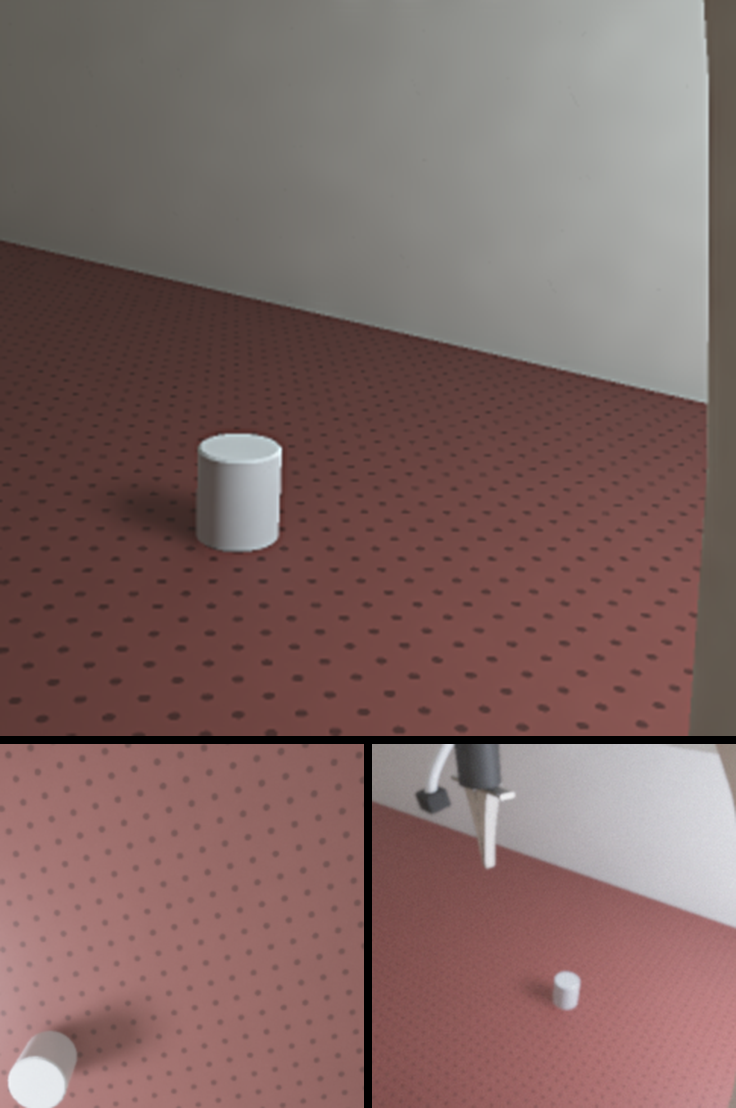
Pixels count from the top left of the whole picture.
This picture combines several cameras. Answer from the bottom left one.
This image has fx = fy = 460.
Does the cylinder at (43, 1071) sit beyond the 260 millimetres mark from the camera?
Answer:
Yes
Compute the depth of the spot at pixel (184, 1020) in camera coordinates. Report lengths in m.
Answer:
Approx. 0.408 metres
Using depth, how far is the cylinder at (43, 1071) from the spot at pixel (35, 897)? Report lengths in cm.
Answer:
Approx. 14.3 centimetres
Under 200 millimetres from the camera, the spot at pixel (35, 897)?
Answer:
No
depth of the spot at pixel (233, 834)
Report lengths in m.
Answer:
Approx. 0.383 metres
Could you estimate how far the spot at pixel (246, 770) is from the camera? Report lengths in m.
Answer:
Approx. 0.376 metres
